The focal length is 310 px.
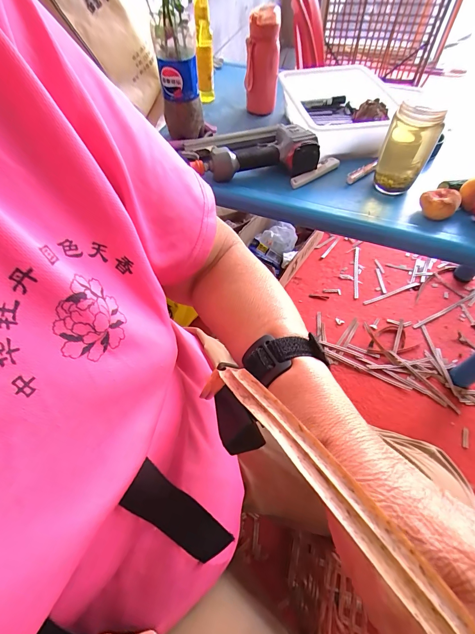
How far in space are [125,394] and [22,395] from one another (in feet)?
0.189

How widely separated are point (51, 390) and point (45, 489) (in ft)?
0.167

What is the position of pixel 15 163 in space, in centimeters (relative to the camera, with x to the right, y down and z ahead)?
(-10.6, -7.3, 15.0)

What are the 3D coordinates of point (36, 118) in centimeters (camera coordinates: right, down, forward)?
(-9.5, -9.4, 14.8)

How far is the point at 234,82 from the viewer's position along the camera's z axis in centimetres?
73.8

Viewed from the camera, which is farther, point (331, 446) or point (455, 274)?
point (455, 274)

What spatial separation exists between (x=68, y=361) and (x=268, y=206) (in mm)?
459

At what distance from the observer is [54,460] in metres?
0.167

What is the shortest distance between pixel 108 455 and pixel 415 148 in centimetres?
63.9

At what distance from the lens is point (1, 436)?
14.9 centimetres

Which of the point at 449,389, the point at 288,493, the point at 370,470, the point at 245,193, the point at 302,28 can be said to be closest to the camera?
the point at 370,470

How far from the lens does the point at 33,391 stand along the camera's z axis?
0.159 metres

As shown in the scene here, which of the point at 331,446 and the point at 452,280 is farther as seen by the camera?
the point at 452,280

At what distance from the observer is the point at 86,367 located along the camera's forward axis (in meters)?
0.180

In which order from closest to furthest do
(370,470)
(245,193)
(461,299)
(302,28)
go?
1. (370,470)
2. (245,193)
3. (302,28)
4. (461,299)

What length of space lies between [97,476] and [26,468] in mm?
39

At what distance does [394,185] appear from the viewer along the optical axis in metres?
0.558

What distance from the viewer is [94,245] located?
7.44 inches

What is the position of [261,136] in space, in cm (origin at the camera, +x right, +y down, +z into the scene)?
(4.6, -34.3, 59.7)

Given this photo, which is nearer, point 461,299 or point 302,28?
point 302,28

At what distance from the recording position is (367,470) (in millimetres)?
167

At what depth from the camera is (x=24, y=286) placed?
0.153 m

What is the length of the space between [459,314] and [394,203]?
620 millimetres
